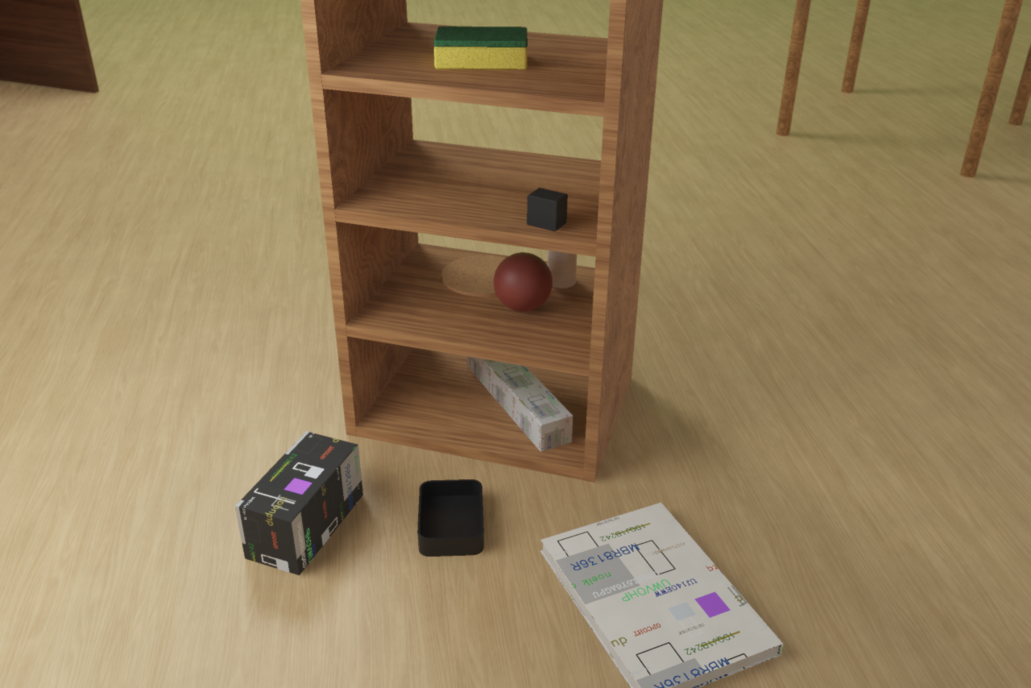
Prompt: Tell me how far into the scene the box located at (300, 502) sits, measured from the camera. No need to be exact. Reply in plain English.
Response: Relative to the camera, the box located at (300, 502) sits at a depth of 94 cm.

Prompt: Distance, the block located at (547, 209) to the book located at (658, 601)? No need to be exact. Reply in plain English.
Response: The distance from the block located at (547, 209) to the book located at (658, 601) is 39 cm.

Prompt: between the coaster located at (472, 275) and the book located at (658, 601) which is further from camera
Reply in plain English.
Response: Of the coaster located at (472, 275) and the book located at (658, 601), the camera is farther from the coaster.

Prompt: what is distance of point (592, 462) to the camera
No need to be exact. Reply in plain English.
Response: From the viewpoint of this photo, point (592, 462) is 107 cm away.

Prompt: How far away does the block located at (547, 209) sit from the point where this was shot? No need to be exact. Reply in plain English.
Response: The block located at (547, 209) sits 95 cm from the camera.

Prompt: From where this photo was taken, how far away is point (582, 387)? No need to be exact. Reply in plain English.
Response: In camera coordinates, point (582, 387) has a depth of 122 cm.

